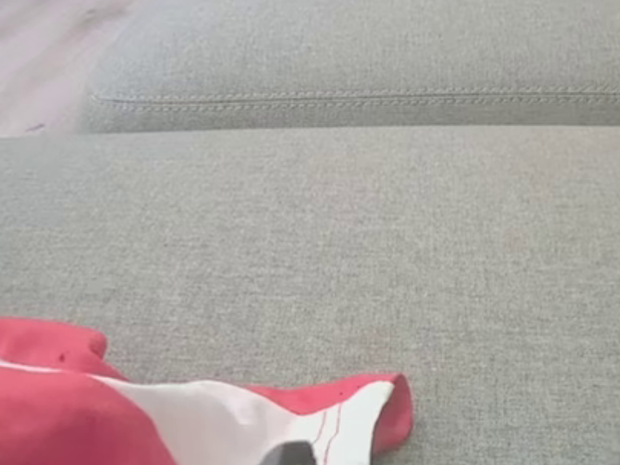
- Checking: how far is the spot at [40, 56] from my camera right now (cm)? Round it. Just the number.
= 185
- Checking: how far is the spot at [258, 122] from my camera right now (cm)? Round it. Just the number.
= 58
- Checking: how far is the spot at [600, 117] from my camera right now (cm)? Round it. Just the number.
= 54
- Checking: how far is the spot at [556, 37] from my camera right now (cm)? Round it. Just the number.
= 57
- Checking: how far is the spot at [418, 329] from my camera right now (cm)? Round it. Just the number.
= 24
- Checking: how far is the spot at [59, 362] from my camera right now (cm)? Round it. Just the number.
= 20
- Guess how far the spot at [106, 281] is from the lens. (in cm) Round it. Just the number.
= 29
- Any idea how far the spot at [600, 117] is from the spot at [40, 56] (cm)? Round it. Just the number.
= 154
